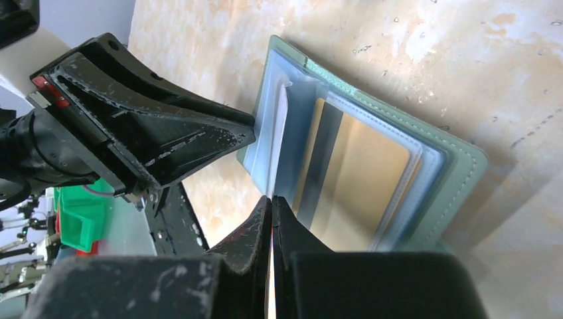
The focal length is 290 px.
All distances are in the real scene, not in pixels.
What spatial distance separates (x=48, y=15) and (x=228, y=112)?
1.761ft

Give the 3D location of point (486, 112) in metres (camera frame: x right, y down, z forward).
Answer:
(0.081, -0.019, 0.112)

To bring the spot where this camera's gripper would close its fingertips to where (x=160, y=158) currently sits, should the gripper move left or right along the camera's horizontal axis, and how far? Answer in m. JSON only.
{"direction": "left", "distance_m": 0.083}

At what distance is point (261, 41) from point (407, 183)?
0.534 ft

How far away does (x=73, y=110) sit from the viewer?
0.17 m

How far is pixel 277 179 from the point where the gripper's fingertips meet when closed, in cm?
2.7

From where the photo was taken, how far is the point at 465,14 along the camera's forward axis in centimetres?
11.8

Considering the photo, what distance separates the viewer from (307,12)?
0.19 m

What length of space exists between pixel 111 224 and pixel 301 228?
0.66m

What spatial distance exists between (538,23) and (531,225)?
72mm

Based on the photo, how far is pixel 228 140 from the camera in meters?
0.21

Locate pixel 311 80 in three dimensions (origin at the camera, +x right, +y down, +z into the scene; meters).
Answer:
(0.017, -0.045, 0.161)

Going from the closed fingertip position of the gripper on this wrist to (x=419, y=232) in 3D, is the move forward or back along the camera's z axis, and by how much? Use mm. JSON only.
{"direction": "back", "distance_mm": 25}

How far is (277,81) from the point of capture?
185 millimetres

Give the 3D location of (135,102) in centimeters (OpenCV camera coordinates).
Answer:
(-9.0, -3.7, 17.6)

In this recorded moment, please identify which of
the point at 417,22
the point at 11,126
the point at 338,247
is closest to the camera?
the point at 417,22

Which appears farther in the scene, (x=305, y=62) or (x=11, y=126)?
(x=11, y=126)

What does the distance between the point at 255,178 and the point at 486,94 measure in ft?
0.49

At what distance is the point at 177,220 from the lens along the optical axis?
35.1cm

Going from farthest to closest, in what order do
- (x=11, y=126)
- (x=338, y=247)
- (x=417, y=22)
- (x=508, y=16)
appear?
(x=11, y=126)
(x=338, y=247)
(x=417, y=22)
(x=508, y=16)

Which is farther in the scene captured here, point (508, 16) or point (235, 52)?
point (235, 52)

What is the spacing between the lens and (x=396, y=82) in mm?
141

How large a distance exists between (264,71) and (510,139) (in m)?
0.15

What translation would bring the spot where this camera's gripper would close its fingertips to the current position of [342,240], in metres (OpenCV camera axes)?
(0.036, 0.022, 0.005)

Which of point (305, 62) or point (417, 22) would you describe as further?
point (305, 62)

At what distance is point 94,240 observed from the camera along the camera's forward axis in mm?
692

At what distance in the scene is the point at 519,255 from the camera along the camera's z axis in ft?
0.34
